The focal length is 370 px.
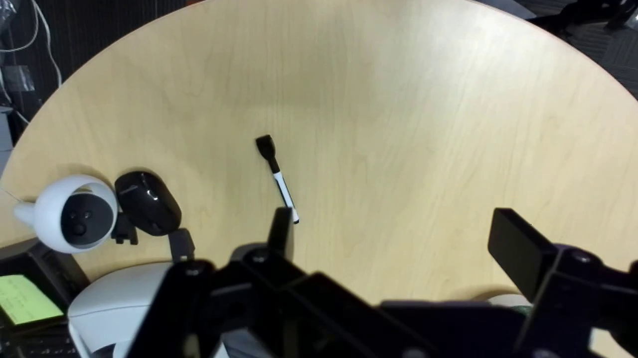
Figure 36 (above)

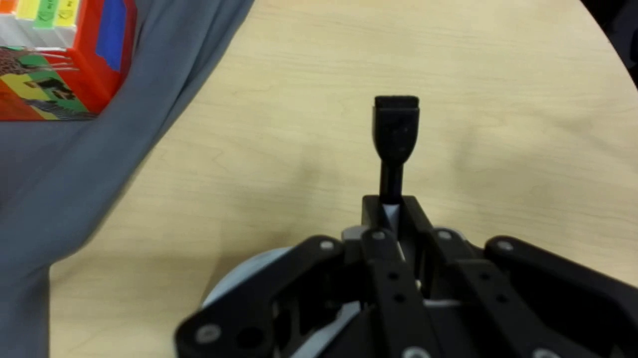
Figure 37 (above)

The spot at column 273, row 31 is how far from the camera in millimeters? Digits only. 401
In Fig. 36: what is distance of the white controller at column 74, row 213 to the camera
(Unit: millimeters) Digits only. 449
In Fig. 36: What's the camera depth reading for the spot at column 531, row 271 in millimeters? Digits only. 129
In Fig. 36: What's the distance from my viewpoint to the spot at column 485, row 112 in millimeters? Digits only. 420
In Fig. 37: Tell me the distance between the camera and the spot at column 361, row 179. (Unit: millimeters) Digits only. 348
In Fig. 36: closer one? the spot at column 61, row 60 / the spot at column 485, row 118 spot at column 485, row 118
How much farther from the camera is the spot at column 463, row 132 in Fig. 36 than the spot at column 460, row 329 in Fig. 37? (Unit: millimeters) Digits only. 343
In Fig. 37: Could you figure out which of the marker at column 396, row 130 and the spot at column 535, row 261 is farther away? marker at column 396, row 130
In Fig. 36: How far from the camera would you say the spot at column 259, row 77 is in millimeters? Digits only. 416
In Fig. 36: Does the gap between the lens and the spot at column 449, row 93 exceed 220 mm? yes
